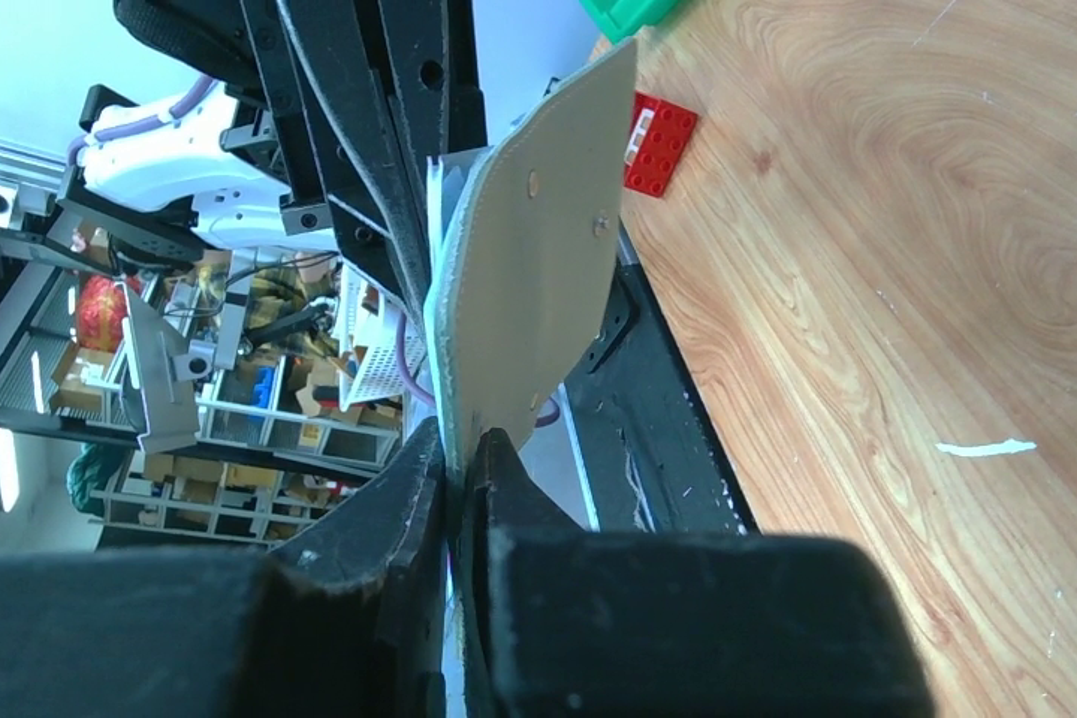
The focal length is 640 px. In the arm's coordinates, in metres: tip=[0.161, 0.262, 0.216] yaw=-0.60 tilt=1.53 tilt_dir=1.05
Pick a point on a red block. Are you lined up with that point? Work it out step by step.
Red block: at (663, 123)
Going straight down, the gripper lands at: (1010, 547)
Offset right in the image ≈ -0.080 m
Offset up in the image ≈ 0.320 m
Image right, in the arm's axes = (cos(yaw), sin(yaw)) = (cos(-0.60), sin(-0.60)) = (0.825, -0.565)
Image up, in the arm's axes = (-sin(yaw), cos(yaw)) = (0.565, 0.825)
Move = offset right · image right + offset up · image up = -0.080 · (0.825, -0.565) + 0.320 · (0.565, 0.825) = (0.115, 0.309) m
New position = tip + move = (0.161, 0.262) + (0.115, 0.309) = (0.276, 0.571) m
Length of the move = √(0.115² + 0.309²) = 0.330 m
Lined up (within 0.02 m)? 0.330 ≥ 0.02, so no
